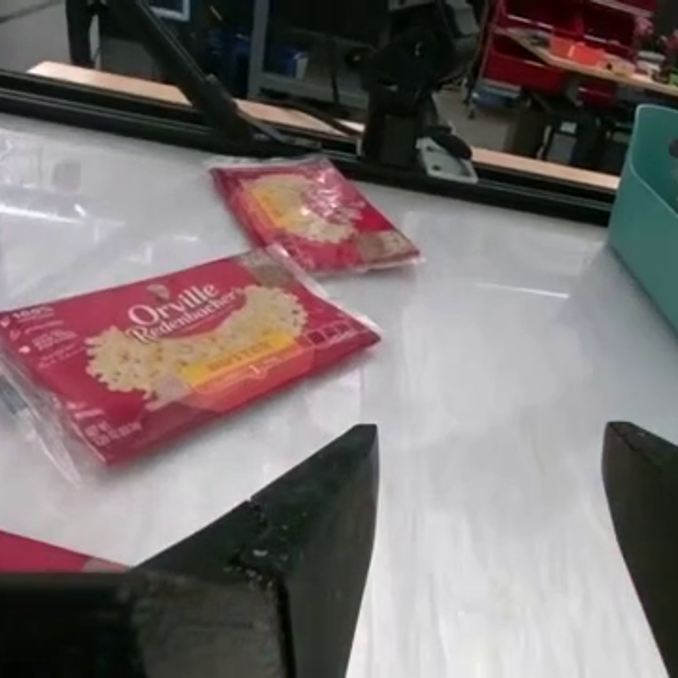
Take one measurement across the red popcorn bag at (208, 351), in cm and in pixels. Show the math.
Actual size ~ 17.2 cm
Opposite edges: (6, 400), (358, 316)
Apparent size = sqrt((358 - 6)**2 + (400 - 316)**2) = 362 px
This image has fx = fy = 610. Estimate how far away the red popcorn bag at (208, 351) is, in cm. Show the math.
Distance = focal length * actual size / apparent size = 610 * 17.2 / 362 = 29.0 cm
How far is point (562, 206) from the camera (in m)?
0.59
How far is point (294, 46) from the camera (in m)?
2.58
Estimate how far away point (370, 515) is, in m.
0.10
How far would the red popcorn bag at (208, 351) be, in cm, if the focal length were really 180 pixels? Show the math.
Distance = focal length * actual size / apparent size = 180 * 17.2 / 362 = 8.6 cm
